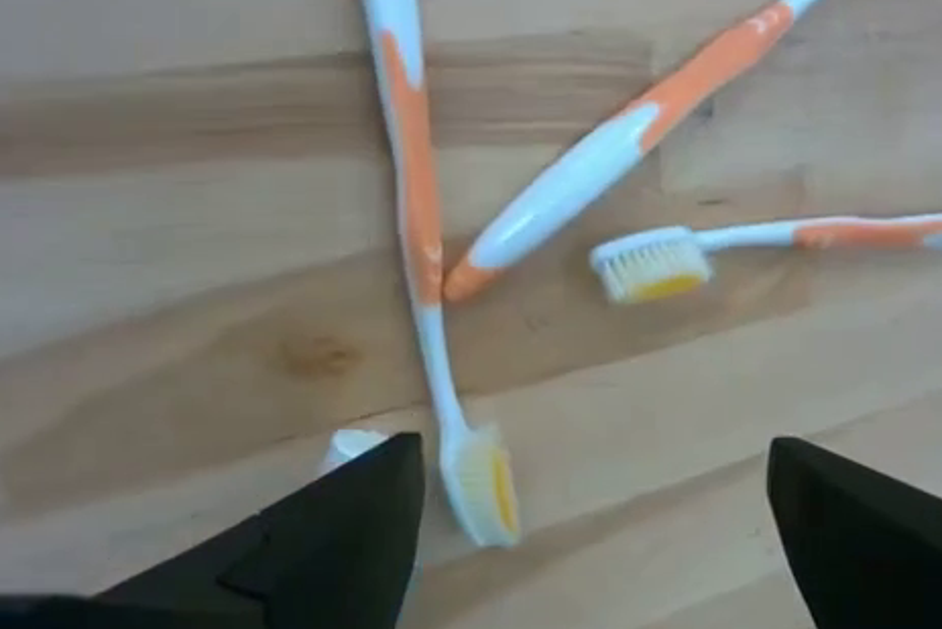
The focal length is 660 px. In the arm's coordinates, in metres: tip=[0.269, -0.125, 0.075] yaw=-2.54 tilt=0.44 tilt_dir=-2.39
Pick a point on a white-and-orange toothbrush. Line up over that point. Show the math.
White-and-orange toothbrush: pixel (473, 452)
Spot straight below the gripper: (465, 351)
Gap right in the image ~ -0.002 m
Gap up in the image ~ -0.024 m
Image right, in the arm's axes = (cos(yaw), sin(yaw)) = (cos(-2.54), sin(-2.54)) = (-0.824, -0.566)
Image up, in the arm's axes = (-sin(yaw), cos(yaw)) = (0.566, -0.824)
Move = gap right * image right + gap up * image up = -0.002 * (-0.824, -0.566) + (-0.024) * (0.566, -0.824) = (-0.012, 0.021) m
Goal = tip + move = (0.269, -0.125) + (-0.012, 0.021) = (0.257, -0.104) m
Length of the move = sqrt((-0.012)**2 + 0.021**2) = 0.024 m
Lined up to begin with (within 0.02 m)? 0.024 >= 0.02, so no
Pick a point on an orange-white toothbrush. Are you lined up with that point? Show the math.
Orange-white toothbrush: pixel (607, 153)
Spot straight below the gripper: (465, 351)
Gap right in the image ~ 0.038 m
Gap up in the image ~ 0.049 m
Image right, in the arm's axes = (cos(yaw), sin(yaw)) = (cos(-2.54), sin(-2.54)) = (-0.824, -0.566)
Image up, in the arm's axes = (-sin(yaw), cos(yaw)) = (0.566, -0.824)
Move = gap right * image right + gap up * image up = 0.038 * (-0.824, -0.566) + 0.049 * (0.566, -0.824) = (-0.004, -0.062) m
Goal = tip + move = (0.269, -0.125) + (-0.004, -0.062) = (0.265, -0.187) m
Length of the move = sqrt((-0.004)**2 + (-0.062)**2) = 0.062 m
Lined up (within 0.02 m)? 0.062 >= 0.02, so no
